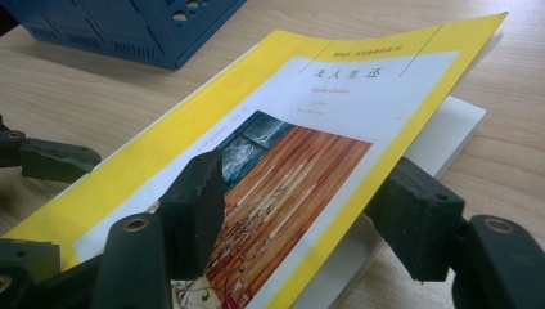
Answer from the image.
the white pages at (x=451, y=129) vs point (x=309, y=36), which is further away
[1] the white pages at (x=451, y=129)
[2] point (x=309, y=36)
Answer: 2
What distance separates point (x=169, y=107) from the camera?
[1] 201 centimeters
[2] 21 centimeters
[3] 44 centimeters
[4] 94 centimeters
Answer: 2
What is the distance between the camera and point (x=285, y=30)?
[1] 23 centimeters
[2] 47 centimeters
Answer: 1
